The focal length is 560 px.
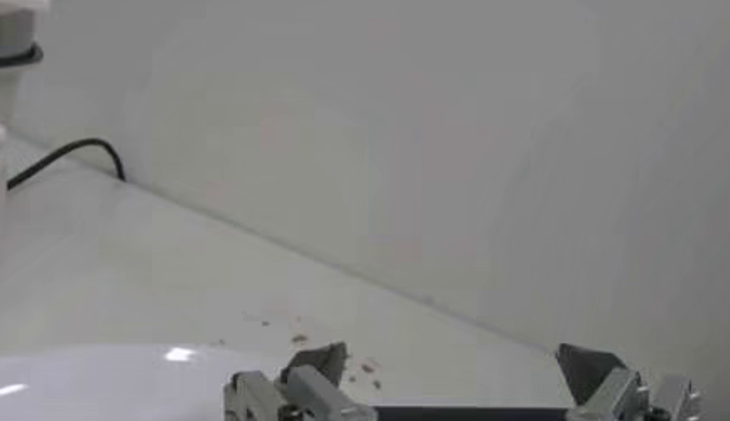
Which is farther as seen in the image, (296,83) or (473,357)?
(296,83)

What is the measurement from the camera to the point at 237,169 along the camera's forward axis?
0.58 m

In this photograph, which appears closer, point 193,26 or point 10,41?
point 10,41

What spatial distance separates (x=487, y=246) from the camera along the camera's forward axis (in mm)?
514

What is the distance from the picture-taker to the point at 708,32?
424 mm

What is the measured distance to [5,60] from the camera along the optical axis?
295 millimetres

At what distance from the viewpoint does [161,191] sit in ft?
2.01

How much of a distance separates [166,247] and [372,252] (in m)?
0.18

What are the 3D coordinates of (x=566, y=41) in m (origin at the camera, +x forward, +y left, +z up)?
(0.460, -0.170, 0.143)

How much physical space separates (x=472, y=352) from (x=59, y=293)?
0.31 m

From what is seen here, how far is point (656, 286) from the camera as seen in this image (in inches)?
18.60

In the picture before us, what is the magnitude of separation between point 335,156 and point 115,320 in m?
0.25

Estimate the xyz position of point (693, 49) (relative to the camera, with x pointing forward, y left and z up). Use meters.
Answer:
(0.429, -0.266, 0.131)

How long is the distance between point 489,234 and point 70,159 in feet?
1.47

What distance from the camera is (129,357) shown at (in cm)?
30.4

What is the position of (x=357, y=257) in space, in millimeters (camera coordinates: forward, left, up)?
(556, 6, -47)

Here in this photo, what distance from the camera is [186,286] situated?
1.444 ft

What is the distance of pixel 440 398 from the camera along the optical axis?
0.39 meters

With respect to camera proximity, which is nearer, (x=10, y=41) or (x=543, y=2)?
(x=10, y=41)

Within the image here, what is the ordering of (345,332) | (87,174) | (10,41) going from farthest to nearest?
(87,174), (345,332), (10,41)

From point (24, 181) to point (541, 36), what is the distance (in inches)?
18.75

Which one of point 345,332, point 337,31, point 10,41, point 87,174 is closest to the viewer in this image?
point 10,41

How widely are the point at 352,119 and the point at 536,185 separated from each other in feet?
0.60
